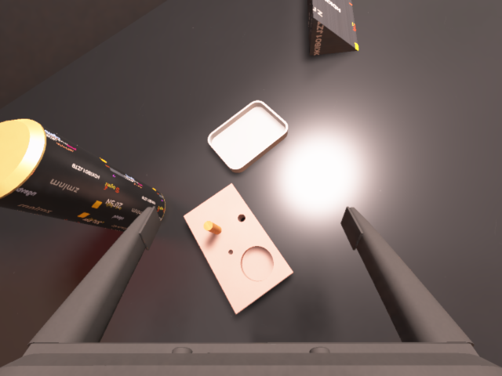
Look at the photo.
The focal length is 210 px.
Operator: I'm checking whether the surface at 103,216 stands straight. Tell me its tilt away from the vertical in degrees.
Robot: 0°
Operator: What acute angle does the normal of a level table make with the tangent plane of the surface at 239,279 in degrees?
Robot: 90°
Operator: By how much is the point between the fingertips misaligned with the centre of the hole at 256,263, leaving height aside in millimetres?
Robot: 26 millimetres
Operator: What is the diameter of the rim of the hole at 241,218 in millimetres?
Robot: 8 millimetres
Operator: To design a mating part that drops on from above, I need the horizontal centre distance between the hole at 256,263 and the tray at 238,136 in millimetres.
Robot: 142 millimetres
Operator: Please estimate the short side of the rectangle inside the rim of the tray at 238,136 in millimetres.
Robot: 57 millimetres
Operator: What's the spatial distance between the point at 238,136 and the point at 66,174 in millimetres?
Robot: 166 millimetres
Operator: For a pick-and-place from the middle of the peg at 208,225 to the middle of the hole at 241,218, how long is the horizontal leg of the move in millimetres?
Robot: 26 millimetres
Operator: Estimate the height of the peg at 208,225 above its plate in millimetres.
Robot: 26 millimetres
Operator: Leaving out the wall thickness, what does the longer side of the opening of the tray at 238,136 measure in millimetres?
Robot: 79 millimetres
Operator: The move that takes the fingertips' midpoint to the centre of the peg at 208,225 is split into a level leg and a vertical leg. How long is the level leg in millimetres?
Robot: 47 millimetres
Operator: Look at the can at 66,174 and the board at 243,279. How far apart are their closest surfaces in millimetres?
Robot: 29 millimetres
